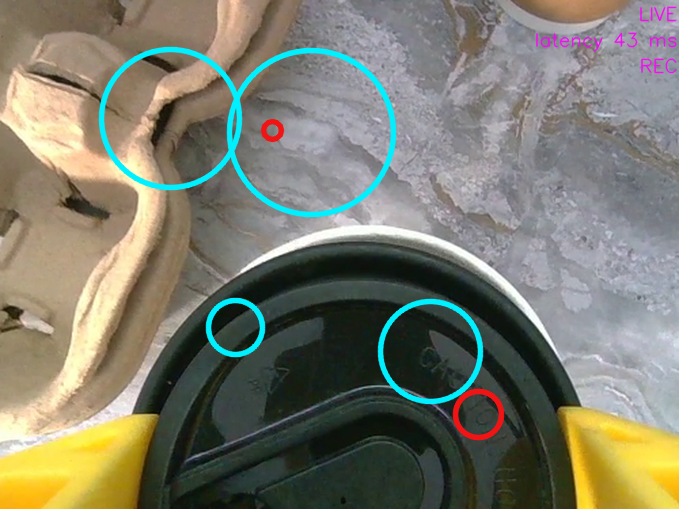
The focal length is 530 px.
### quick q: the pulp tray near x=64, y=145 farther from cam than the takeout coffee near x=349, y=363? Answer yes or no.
yes

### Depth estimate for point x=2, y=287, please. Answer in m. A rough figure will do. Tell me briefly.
In camera coordinates, point x=2, y=287 has a depth of 0.20 meters.

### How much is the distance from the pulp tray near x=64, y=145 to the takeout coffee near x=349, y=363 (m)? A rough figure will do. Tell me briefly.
The distance from the pulp tray near x=64, y=145 to the takeout coffee near x=349, y=363 is 0.13 meters.

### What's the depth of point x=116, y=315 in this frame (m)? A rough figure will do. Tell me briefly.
The camera is separated from point x=116, y=315 by 0.15 meters.

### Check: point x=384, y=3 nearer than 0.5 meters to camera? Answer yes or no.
yes

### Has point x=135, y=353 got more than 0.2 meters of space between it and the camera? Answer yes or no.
no

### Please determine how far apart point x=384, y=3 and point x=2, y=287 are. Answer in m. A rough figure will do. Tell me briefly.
Point x=384, y=3 and point x=2, y=287 sit about 0.19 meters from each other.

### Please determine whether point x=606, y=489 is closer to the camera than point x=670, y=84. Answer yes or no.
yes

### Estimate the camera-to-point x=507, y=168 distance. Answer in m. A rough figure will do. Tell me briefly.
The camera sees point x=507, y=168 at a depth of 0.21 meters.

